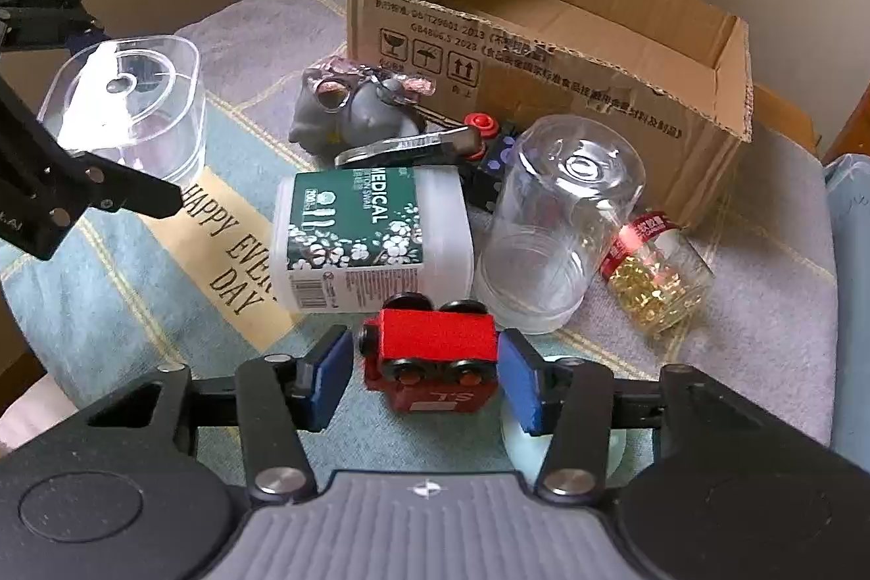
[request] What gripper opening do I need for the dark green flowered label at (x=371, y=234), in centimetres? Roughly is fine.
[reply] 5 centimetres
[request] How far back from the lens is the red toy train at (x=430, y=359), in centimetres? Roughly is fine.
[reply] 15 centimetres
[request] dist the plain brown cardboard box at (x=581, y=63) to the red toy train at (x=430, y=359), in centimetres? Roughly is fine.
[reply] 17 centimetres
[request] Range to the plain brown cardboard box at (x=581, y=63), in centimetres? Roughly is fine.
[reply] 23 centimetres
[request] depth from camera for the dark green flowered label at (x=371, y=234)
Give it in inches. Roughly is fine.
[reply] 8 inches
